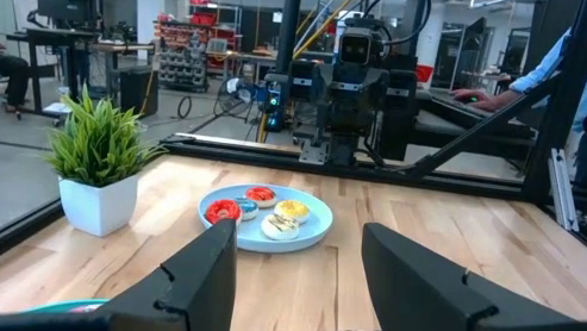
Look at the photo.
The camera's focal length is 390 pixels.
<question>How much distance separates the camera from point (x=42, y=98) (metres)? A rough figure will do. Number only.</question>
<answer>4.20</answer>
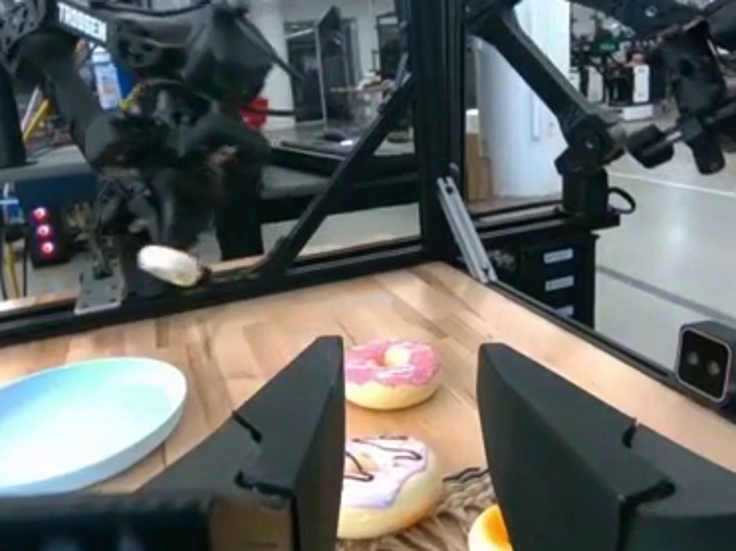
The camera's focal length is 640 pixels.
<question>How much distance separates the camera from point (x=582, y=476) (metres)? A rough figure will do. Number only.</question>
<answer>0.07</answer>
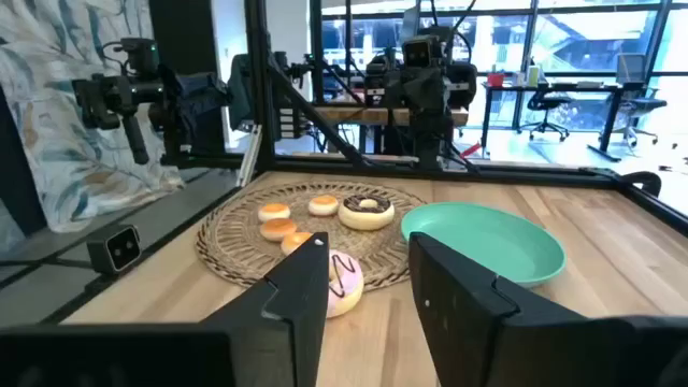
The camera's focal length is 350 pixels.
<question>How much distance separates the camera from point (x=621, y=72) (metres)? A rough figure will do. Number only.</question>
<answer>3.95</answer>
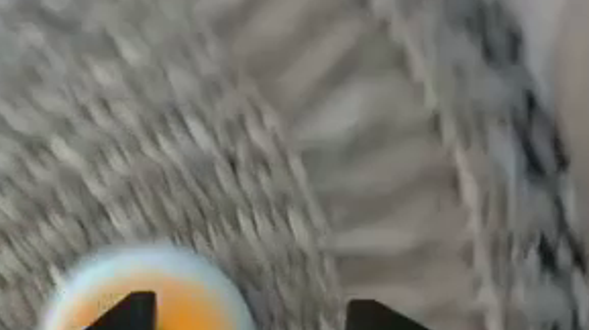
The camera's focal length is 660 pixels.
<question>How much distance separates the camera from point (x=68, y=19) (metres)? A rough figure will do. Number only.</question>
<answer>0.16</answer>
